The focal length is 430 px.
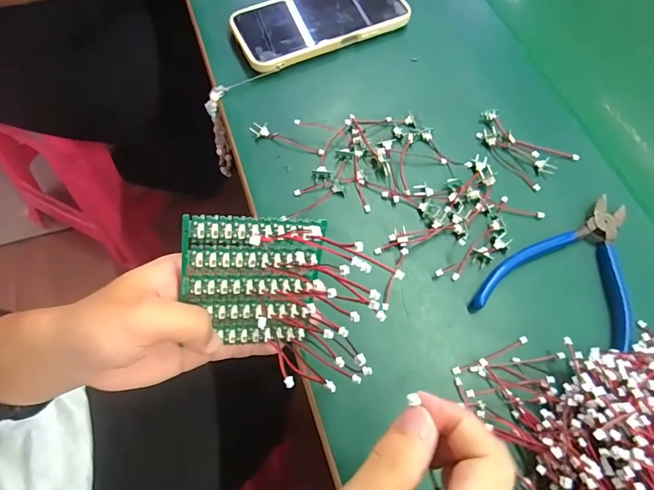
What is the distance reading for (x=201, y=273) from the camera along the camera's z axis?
0.247 metres

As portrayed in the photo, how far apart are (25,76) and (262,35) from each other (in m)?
0.341

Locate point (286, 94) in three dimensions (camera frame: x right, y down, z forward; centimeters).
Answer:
(-4.0, -14.6, 41.6)

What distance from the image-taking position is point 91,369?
0.787 feet

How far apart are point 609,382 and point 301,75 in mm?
345

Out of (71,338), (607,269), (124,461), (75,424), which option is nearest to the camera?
(71,338)

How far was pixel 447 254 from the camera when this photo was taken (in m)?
0.344

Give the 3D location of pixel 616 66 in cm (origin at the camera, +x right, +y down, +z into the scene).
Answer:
(57.7, -35.8, 90.2)

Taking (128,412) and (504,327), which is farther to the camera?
(128,412)

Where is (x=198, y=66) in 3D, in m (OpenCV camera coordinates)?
(-0.163, -0.226, 0.534)

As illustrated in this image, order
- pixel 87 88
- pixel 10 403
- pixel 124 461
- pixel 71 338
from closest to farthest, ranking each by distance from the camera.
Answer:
pixel 71 338, pixel 10 403, pixel 124 461, pixel 87 88

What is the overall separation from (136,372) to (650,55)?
3.448 feet

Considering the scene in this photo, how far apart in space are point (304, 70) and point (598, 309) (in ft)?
1.051

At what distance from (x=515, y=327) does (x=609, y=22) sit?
82.7cm

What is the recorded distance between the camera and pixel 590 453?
258mm

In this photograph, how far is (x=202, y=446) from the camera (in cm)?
47.2

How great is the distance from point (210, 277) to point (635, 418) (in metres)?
0.250

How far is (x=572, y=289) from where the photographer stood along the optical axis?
0.337 metres

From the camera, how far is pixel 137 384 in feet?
0.860

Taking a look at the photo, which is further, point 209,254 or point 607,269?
point 607,269

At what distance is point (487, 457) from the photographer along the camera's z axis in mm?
173

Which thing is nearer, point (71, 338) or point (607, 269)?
point (71, 338)

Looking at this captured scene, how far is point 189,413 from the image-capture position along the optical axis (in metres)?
0.480
